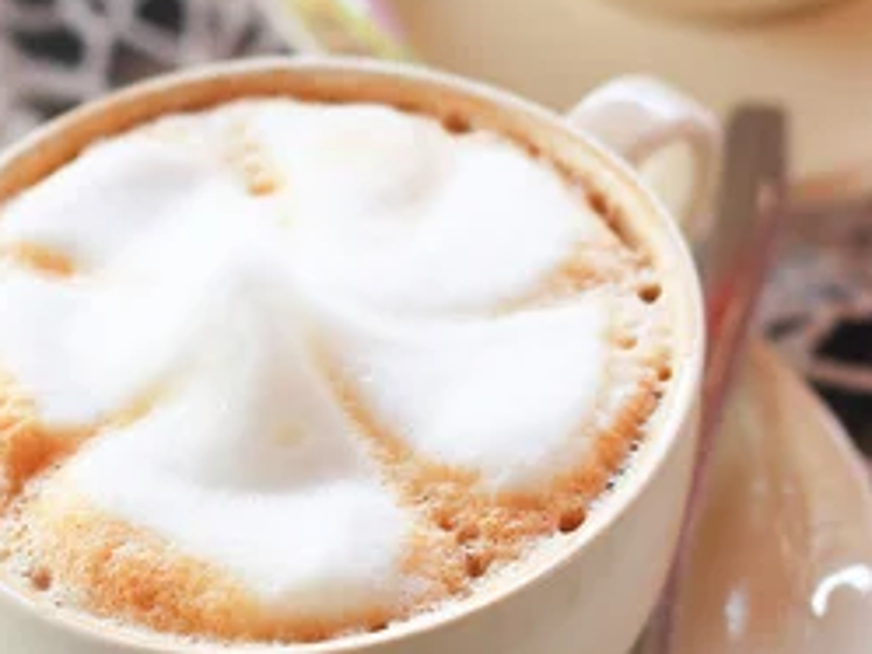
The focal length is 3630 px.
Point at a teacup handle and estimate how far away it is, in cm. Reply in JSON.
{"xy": [653, 134], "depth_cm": 45.4}
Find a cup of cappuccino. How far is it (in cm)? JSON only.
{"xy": [299, 431], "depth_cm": 40.6}
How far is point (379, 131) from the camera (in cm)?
44.5
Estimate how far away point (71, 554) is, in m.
0.40
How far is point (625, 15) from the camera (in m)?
0.54
